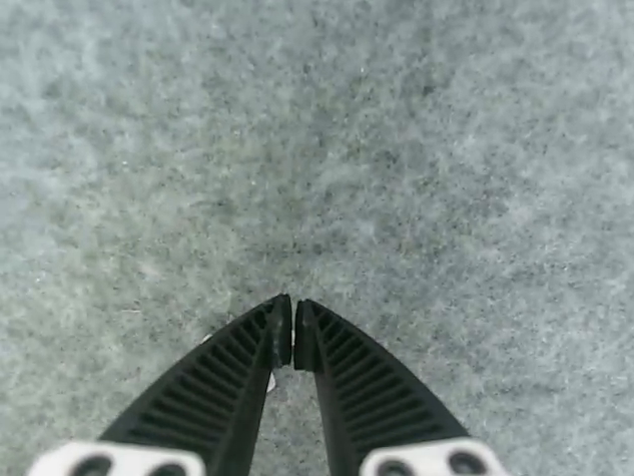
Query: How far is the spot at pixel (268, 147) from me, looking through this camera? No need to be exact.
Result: Around 5 inches.
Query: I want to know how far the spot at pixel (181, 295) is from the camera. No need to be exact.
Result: Around 6 inches.
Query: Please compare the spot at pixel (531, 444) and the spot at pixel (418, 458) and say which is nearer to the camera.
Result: The spot at pixel (418, 458).
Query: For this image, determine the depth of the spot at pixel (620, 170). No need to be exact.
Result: Around 5 inches.
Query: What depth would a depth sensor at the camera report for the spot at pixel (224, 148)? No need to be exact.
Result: Around 5 inches.
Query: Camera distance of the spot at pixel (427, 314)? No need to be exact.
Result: Around 6 inches.
